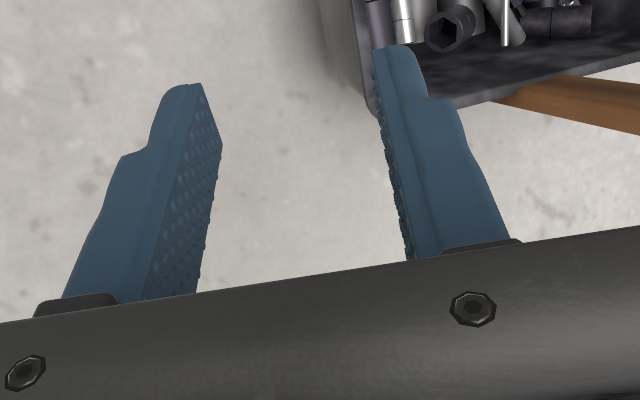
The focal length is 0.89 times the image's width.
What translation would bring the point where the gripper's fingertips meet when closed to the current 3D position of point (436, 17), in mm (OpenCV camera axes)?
(87, -99, 242)

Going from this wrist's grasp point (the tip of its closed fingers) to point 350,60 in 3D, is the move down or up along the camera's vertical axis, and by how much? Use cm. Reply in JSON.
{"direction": "up", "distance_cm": 6.3}

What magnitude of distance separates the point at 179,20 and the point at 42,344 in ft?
1.202

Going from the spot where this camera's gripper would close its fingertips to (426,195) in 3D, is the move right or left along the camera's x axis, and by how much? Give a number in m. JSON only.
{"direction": "right", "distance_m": 0.025}

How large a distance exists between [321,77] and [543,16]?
173 millimetres

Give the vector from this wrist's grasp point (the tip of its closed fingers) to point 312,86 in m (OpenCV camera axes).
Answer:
(0.001, -0.061, 0.292)

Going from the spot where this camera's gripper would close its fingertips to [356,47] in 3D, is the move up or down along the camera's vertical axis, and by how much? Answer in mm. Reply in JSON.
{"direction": "up", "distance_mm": 66}

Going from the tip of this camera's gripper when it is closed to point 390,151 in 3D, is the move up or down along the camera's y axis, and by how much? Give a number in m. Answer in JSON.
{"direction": "down", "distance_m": 0.017}

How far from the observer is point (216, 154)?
149mm

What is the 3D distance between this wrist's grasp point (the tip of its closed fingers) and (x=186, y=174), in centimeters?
4.2

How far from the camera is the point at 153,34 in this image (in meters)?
0.396

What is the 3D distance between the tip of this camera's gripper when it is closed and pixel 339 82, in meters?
0.305

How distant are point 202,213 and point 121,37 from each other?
1.004 ft

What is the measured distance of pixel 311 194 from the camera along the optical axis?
46.8cm

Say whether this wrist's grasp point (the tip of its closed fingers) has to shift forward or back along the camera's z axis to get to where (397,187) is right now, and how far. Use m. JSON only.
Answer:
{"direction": "back", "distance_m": 0.047}

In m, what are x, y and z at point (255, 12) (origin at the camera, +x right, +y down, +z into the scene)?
(-0.047, -0.136, 0.413)

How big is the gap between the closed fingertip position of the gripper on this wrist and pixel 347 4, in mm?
212

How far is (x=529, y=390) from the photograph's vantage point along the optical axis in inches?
2.05

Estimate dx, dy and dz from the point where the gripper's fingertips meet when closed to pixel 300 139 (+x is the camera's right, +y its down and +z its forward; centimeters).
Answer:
(-0.8, -2.1, 30.1)

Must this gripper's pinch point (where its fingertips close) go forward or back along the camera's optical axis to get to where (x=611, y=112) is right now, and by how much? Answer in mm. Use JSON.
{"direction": "forward", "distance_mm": 144}
